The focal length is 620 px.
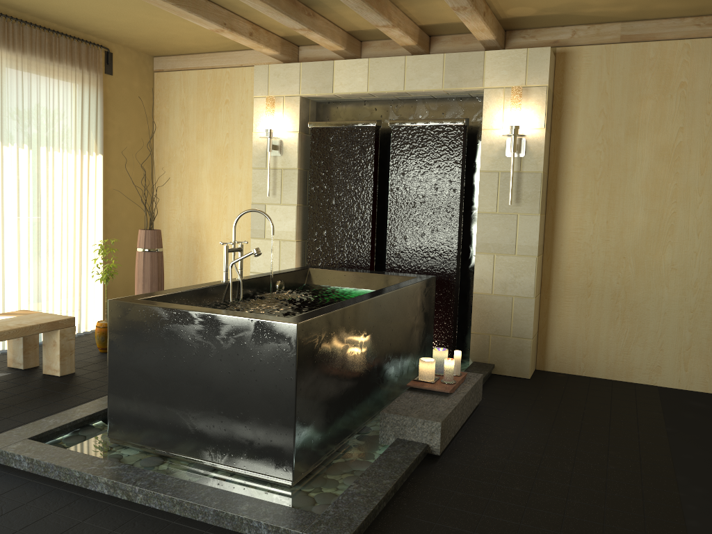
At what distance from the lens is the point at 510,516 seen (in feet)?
8.39

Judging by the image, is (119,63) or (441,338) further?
(119,63)

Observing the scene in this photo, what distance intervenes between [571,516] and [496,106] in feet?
9.79

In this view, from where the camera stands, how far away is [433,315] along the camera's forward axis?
181 inches

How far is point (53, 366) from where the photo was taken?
4.26 m

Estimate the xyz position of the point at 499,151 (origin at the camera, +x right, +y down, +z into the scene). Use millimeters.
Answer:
(1069, -787, 4589)

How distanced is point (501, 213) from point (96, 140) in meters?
3.63

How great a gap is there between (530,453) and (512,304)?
1.58 m

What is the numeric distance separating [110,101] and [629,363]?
5.00 meters

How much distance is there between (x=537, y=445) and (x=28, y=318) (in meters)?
3.39

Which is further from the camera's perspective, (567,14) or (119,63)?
(119,63)

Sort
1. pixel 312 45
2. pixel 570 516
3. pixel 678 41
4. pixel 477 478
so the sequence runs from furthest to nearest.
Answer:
pixel 312 45 → pixel 678 41 → pixel 477 478 → pixel 570 516

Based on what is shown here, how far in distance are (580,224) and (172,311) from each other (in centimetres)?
319

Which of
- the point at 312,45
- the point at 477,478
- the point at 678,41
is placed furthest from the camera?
the point at 312,45

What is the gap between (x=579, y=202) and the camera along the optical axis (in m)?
4.70

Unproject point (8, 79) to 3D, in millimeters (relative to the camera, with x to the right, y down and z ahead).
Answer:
(-2668, -1367, 4736)

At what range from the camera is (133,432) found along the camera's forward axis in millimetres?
3037

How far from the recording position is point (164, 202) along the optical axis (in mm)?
6267

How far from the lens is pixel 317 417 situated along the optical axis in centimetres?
287

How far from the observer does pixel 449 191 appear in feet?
15.7

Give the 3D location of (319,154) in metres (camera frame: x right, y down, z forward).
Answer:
(-0.31, -0.87, 5.20)

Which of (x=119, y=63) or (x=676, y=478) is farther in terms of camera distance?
(x=119, y=63)

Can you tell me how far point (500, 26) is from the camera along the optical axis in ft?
15.2
